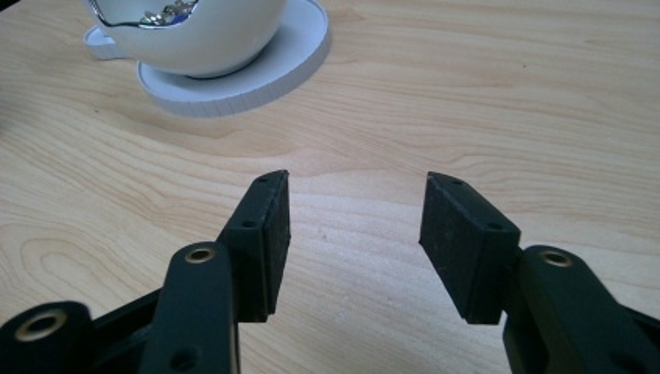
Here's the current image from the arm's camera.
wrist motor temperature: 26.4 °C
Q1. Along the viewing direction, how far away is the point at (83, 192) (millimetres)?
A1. It's roughly 228 millimetres from the lens.

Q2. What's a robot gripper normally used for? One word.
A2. grasping

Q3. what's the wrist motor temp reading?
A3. 26.4 °C

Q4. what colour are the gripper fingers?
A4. black

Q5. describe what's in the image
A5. An open two-finger gripper over a light wood-grain surface, with a shiny white rounded container holding small items on a pale round base at the upper left.

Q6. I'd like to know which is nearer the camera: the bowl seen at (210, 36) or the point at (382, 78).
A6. The bowl seen at (210, 36) is in front.

